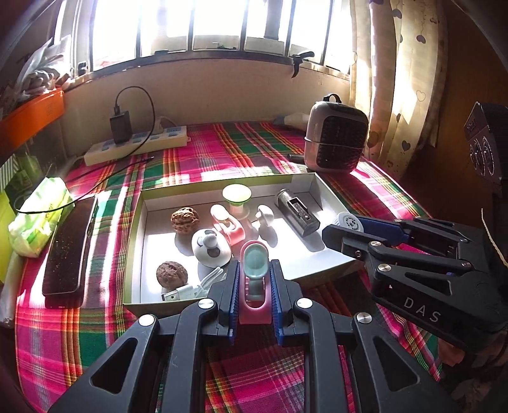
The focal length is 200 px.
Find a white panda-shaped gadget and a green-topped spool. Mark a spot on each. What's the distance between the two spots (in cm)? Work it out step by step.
White panda-shaped gadget: at (210, 248), depth ≈ 18.1 cm
Green-topped spool: at (237, 199), depth ≈ 22.2 cm
Offset across the image ≈ 5.5 cm
Depth offset = 22.2 - 18.1 = 4.1 cm
Total distance = √(offset across the image² + depth offset²) = √(5.5² + 4.1²) = 6.9 cm
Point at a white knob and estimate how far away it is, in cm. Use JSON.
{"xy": [265, 216], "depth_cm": 21.9}
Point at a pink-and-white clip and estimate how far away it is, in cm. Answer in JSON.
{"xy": [227, 226], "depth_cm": 20.7}
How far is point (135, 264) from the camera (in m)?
0.16
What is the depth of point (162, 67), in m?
0.35
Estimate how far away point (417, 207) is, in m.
0.32
